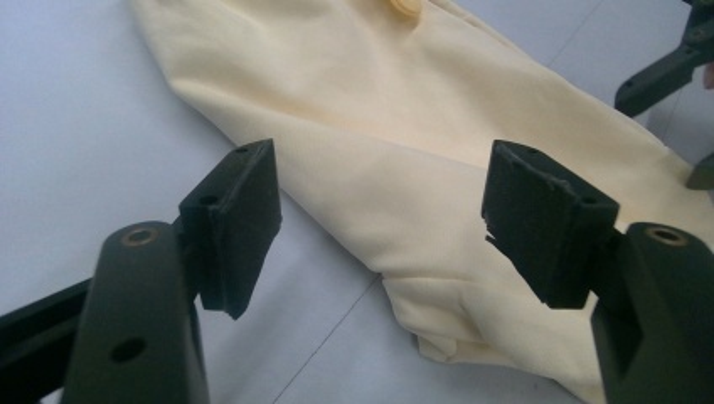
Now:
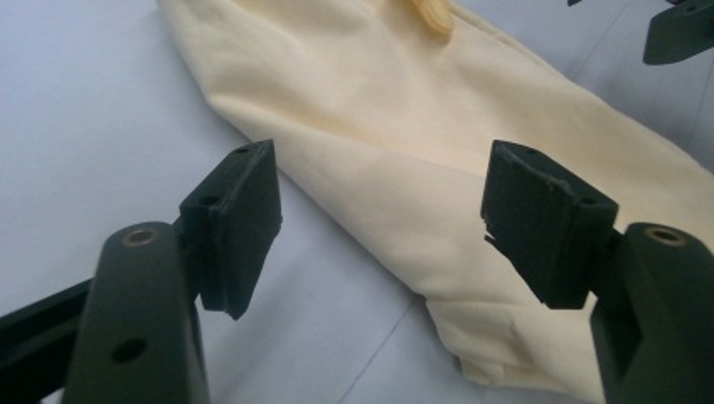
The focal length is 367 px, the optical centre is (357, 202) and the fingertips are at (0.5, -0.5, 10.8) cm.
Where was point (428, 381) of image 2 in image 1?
[384, 358]
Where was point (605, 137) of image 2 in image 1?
[568, 114]
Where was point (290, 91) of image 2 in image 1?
[251, 75]
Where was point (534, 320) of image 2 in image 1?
[482, 294]
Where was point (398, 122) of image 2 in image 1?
[363, 105]
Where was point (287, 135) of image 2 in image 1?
[248, 118]
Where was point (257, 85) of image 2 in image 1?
[218, 69]
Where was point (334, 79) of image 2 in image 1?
[297, 63]
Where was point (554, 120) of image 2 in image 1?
[520, 100]
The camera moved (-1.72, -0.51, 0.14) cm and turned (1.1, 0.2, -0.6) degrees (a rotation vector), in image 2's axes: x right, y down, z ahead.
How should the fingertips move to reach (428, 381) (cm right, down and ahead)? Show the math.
Same point in image 1: (384, 358)
Lens distortion: small
Without the rotation = (384, 358) rotated by (-1.1, -0.2, 0.6) degrees = (381, 367)
Parallax in x = 381 - 428 = -47 px
Pixels from centre = 381 - 357 = 24 px
Depth = (focal length * move right - pixels from centre * move ahead) / parallax = (367 * (-1.72) - 24 * 0.14) / (-47) = (-631.24 - 3.36) / (-47) = -634.6 / (-47) = 13.5 cm
Right of the camera = (x - centre x) * depth / focal length = (428 - 357) * 13.5 / 367 = 2.6 cm
Down from the camera = (y - centre y) * depth / focal length = (381 - 202) * 13.5 / 367 = 6.6 cm
Offset = (right, down, depth) - fingertips = (2.6, 6.6, 13.5) - (0.5, -0.5, 10.8) = (2.1, 7.1, 2.7) cm
Would the fingertips close on that exact spot? no
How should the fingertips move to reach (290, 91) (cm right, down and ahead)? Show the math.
Same point in image 1: (251, 75)
Lens distortion: small
Without the rotation = (251, 75) rotated by (-1.1, -0.2, 0.6) degrees = (252, 82)
Parallax in x = 252 - 290 = -38 px
Pixels from centre = 252 - 357 = -105 px
Depth = (focal length * move right - pixels from centre * move ahead) / parallax = (367 * (-1.72) - (-105) * 0.14) / (-38) = (-631.24 - (-14.7)) / (-38) = -616.54 / (-38) = 16.2 cm
Right of the camera = (x - centre x) * depth / focal length = (290 - 357) * 16.2 / 367 = -3.0 cm
Down from the camera = (y - centre y) * depth / focal length = (91 - 202) * 16.2 / 367 = -4.9 cm
Offset = (right, down, depth) - fingertips = (-3.0, -4.9, 16.2) - (0.5, -0.5, 10.8) = (-3.5, -4.4, 5.4) cm
Would the fingertips close on that exact spot? no
